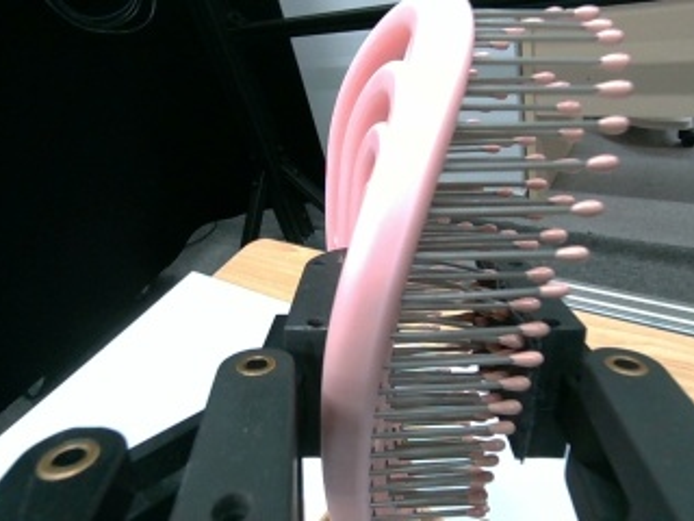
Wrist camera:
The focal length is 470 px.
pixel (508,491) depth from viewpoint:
0.28 meters.
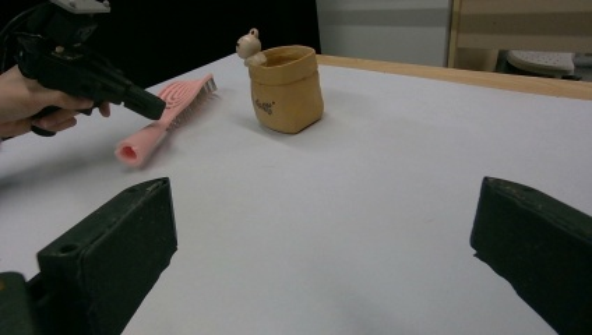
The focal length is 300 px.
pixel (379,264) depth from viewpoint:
0.18 meters.
